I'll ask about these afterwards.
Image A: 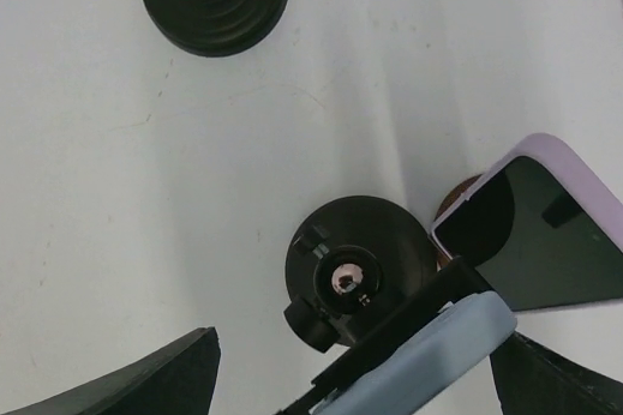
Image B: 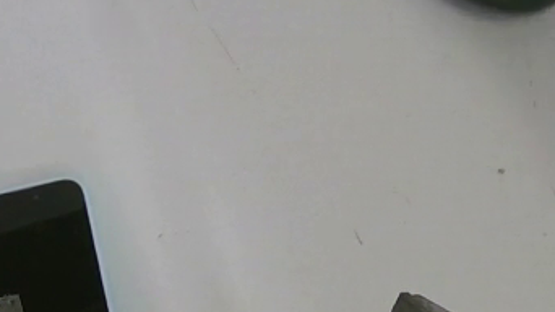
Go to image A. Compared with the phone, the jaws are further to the left in the image.
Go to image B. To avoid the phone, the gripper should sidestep right.
